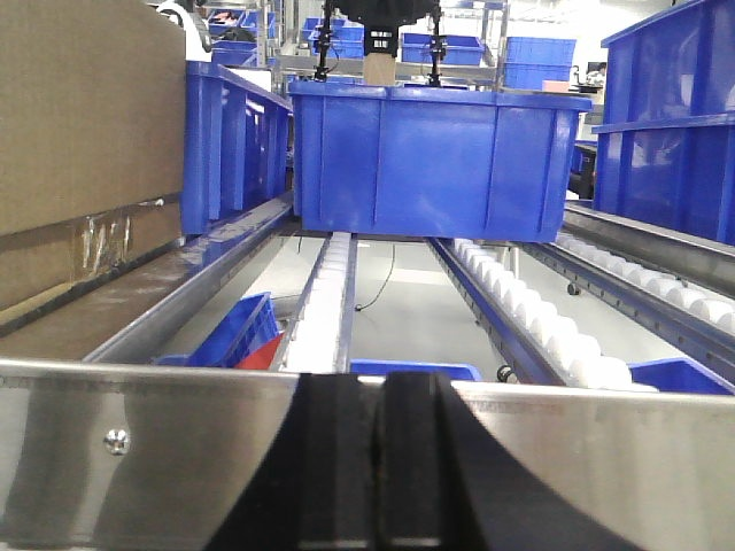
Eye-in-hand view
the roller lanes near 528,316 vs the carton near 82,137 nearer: The carton.
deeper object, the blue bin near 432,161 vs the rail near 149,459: The blue bin.
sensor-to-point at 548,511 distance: 0.070 m.
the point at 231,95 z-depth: 0.640 m.
